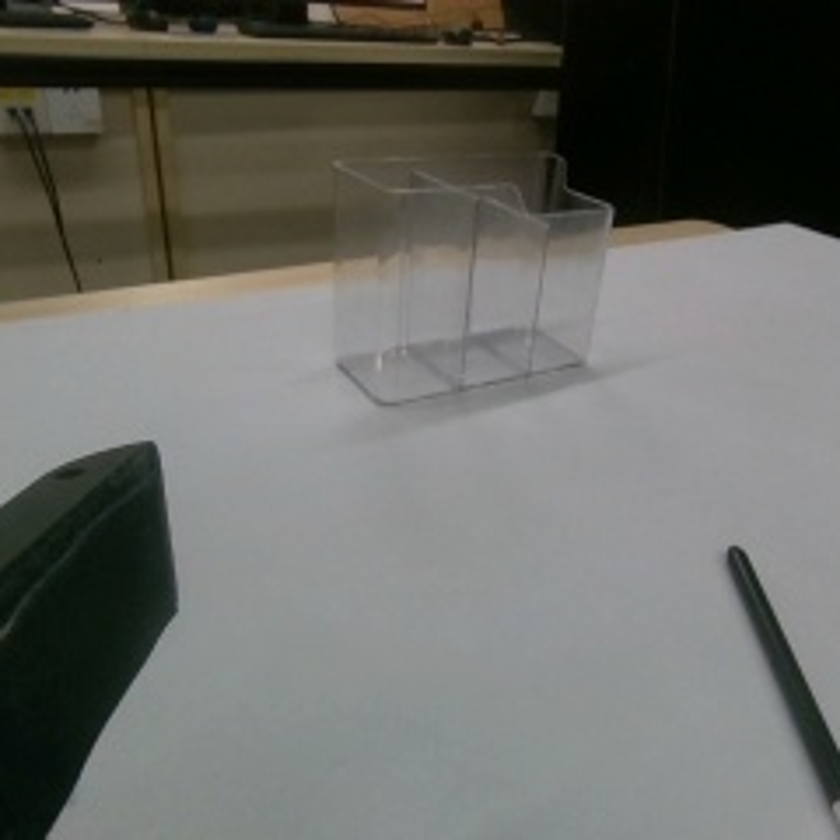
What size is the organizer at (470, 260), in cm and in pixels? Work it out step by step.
Real span: about 13.1 cm
Opposite edges: (336, 281), (598, 277)
Span in pixels = sqrt((598 - 336)^2 + (281 - 277)^2) = 262 px
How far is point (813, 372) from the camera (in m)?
0.426
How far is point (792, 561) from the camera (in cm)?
27.7
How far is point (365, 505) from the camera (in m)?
0.288
